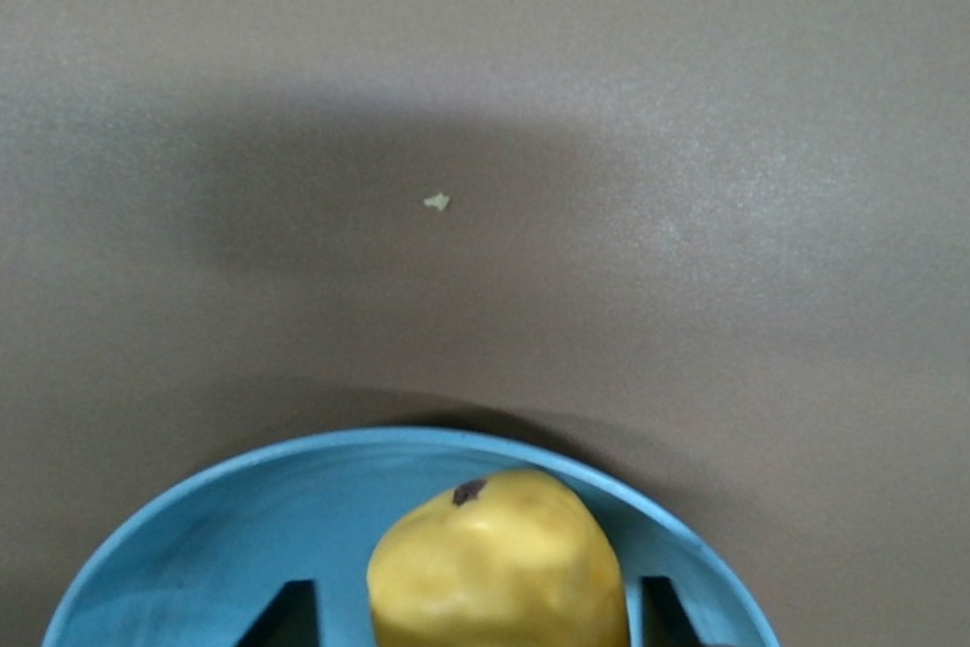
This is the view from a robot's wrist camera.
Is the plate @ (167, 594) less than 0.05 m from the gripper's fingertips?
No
